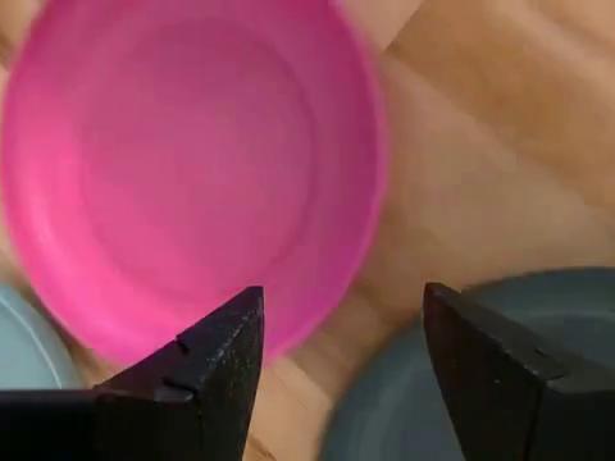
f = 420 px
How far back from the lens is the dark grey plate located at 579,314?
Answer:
14.8 centimetres
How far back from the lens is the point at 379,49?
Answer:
17.4 centimetres
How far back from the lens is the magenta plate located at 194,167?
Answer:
20.5 centimetres
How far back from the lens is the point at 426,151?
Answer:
17.1 centimetres
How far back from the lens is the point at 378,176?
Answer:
16.4 centimetres
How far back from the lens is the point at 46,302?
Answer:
20.9 centimetres
